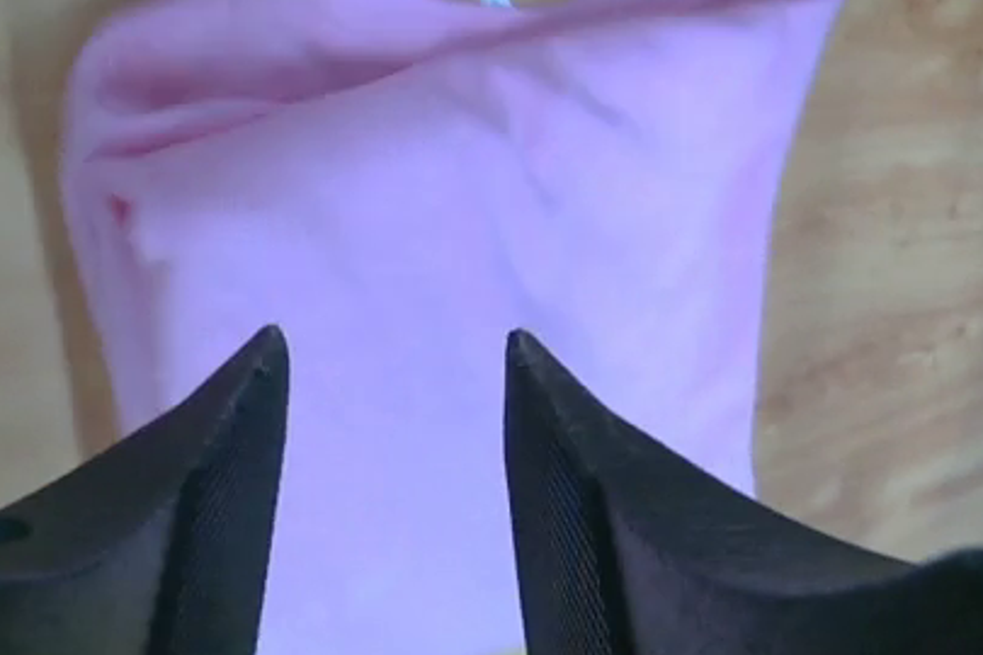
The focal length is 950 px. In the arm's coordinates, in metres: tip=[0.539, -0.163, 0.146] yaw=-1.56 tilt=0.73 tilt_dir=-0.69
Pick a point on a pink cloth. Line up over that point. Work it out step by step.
Pink cloth: at (353, 161)
Spot straight below the gripper: (181, 179)
Error right in the image ≈ 0.050 m
Error up in the image ≈ -0.003 m
Image right, in the arm's axes = (cos(yaw), sin(yaw)) = (cos(-1.56), sin(-1.56)) = (0.011, -1.000)
Image up, in the arm's axes = (-sin(yaw), cos(yaw)) = (1.000, 0.011)
Move = error right × image right + error up × image up = 0.050 × (0.011, -1.000) + (-0.003) × (1.000, 0.011) = (-0.002, -0.050) m
Goal = tip + move = (0.539, -0.163) + (-0.002, -0.050) = (0.537, -0.213) m
Distance to move = √((-0.002)² + (-0.050)²) = 0.050 m
Lined up already (within 0.02 m)? 0.050 ≥ 0.02, so no
